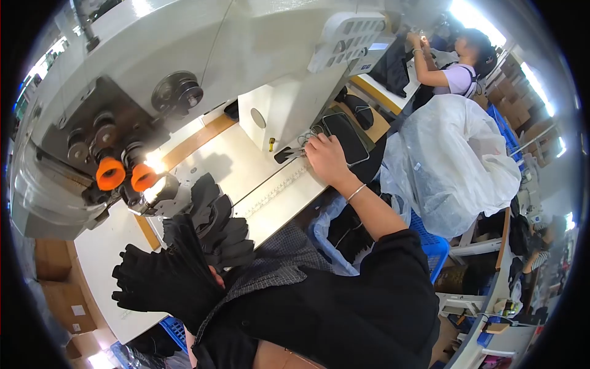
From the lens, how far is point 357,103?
1.822 feet

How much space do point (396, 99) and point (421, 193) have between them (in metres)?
0.389

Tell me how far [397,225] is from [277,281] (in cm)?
27.7

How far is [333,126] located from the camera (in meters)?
0.517

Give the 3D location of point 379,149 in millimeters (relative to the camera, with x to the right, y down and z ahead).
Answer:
(285, -102, 599)

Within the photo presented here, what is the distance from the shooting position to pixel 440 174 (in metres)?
0.532

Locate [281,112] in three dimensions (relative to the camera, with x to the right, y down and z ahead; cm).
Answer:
(-2.6, -11.4, 30.9)

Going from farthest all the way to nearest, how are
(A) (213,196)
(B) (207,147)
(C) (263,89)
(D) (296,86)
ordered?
1. (B) (207,147)
2. (A) (213,196)
3. (C) (263,89)
4. (D) (296,86)

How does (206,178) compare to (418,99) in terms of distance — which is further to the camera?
(418,99)

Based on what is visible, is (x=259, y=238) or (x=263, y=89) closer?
(x=263, y=89)

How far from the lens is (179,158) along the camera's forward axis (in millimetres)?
427

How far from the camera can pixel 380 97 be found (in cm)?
69.0

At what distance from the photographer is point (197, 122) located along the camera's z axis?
0.457m

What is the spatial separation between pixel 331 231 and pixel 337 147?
478 millimetres

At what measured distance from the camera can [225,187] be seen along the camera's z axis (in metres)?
0.435

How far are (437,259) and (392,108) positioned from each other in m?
0.732

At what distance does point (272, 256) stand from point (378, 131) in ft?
1.701

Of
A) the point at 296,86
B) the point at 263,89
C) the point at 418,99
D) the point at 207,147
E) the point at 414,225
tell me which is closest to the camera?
the point at 296,86

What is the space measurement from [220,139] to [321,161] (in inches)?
10.53

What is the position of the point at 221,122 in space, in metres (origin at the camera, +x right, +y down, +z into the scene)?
(-0.207, -0.154, 0.472)

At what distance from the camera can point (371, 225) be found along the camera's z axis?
1.303 ft

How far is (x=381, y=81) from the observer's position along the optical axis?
0.634 meters

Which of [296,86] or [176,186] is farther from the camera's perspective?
[176,186]
